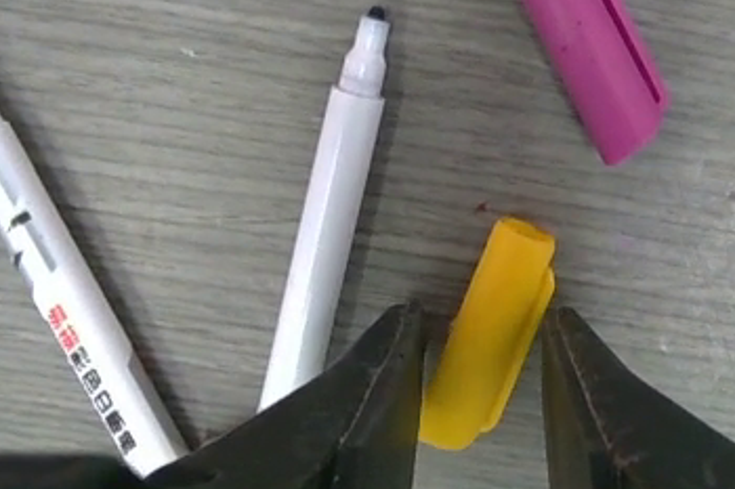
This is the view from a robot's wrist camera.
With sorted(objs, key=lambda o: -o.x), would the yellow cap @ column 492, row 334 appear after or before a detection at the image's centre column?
before
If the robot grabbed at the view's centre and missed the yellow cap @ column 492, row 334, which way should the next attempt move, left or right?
right
